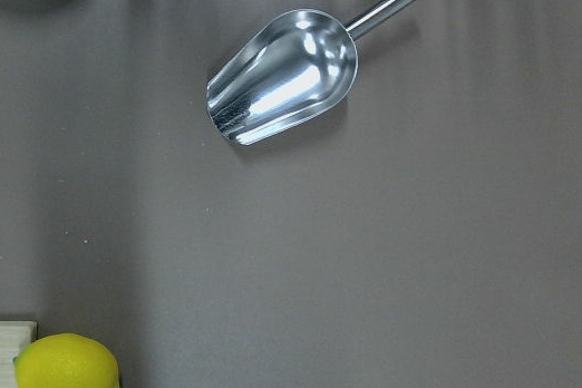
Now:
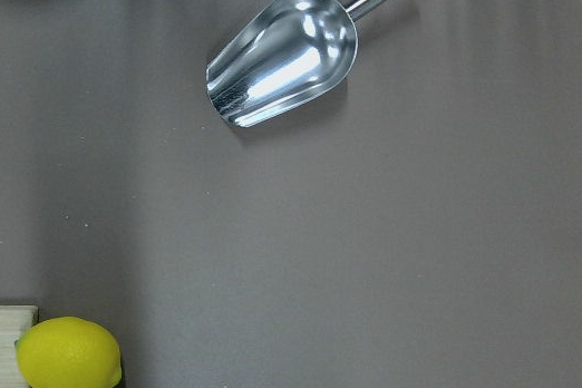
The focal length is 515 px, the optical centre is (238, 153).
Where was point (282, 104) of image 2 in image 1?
[283, 121]
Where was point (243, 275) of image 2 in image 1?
[242, 293]
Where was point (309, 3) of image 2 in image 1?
[309, 22]
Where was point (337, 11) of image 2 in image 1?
[337, 30]
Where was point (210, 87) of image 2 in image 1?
[210, 104]
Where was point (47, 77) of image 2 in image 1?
[48, 93]
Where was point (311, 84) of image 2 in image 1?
[312, 101]
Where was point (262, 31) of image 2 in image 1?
[263, 49]
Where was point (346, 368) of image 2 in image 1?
[344, 386]
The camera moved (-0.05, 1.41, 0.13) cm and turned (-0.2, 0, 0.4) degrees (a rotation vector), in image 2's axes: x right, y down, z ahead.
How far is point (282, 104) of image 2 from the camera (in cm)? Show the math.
Same point in image 1: (283, 121)
Lens distortion: small
Without the rotation = (283, 121) rotated by (0.2, 0, -0.4) degrees = (283, 119)
Parallax in y = 119 − 104 = 15 px
Pixels from centre = 119 − 153 = -34 px
Depth = (focal length × move down − pixels from centre × move ahead) / parallax = (515 × 1.41 − (-34) × 0.13) / 15 = (726.15 − (-4.42)) / 15 = 730.57 / 15 = 48.7 cm
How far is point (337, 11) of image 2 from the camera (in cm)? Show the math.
Same point in image 1: (337, 30)
Lens distortion: small
Without the rotation = (337, 30) rotated by (0.2, 0, -0.4) degrees = (336, 27)
Parallax in y = 27 − 11 = 16 px
Pixels from centre = 27 − 153 = -126 px
Depth = (focal length × move down − pixels from centre × move ahead) / parallax = (515 × 1.41 − (-126) × 0.13) / 16 = (726.15 − (-16.38)) / 16 = 742.53 / 16 = 46.4 cm
